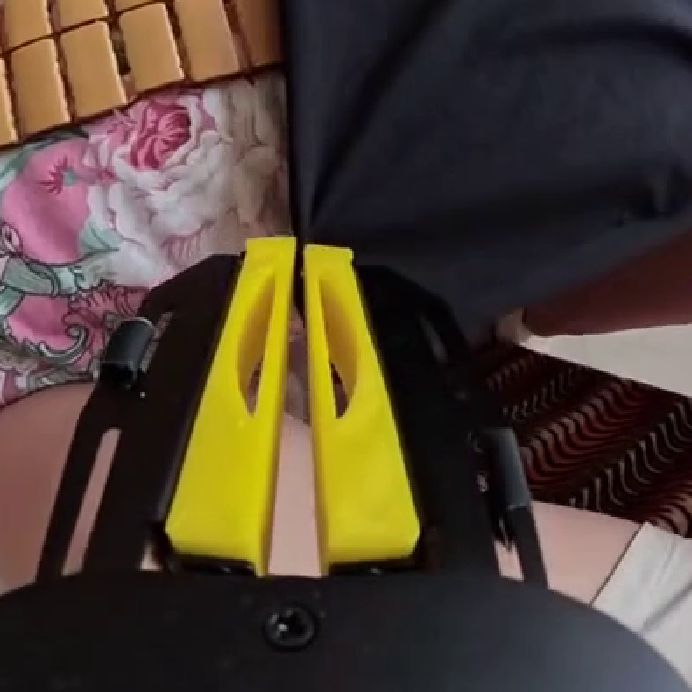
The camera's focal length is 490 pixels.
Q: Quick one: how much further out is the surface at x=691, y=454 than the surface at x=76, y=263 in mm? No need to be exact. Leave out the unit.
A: 217
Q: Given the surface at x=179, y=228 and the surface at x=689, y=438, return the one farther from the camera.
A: surface at x=689, y=438
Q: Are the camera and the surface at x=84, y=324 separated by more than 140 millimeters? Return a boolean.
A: True
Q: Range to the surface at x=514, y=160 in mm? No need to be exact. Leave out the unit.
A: 237
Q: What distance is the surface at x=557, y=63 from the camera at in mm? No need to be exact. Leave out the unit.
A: 231
